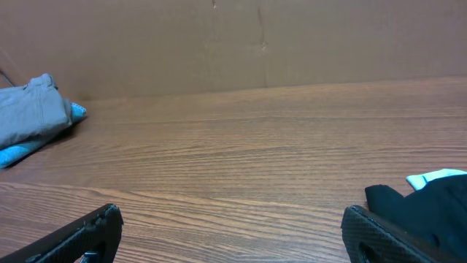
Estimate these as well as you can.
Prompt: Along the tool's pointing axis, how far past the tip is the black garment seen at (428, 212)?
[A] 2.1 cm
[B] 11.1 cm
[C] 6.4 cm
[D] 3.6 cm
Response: B

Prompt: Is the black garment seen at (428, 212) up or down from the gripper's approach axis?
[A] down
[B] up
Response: A

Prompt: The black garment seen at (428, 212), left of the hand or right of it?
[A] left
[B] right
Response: B

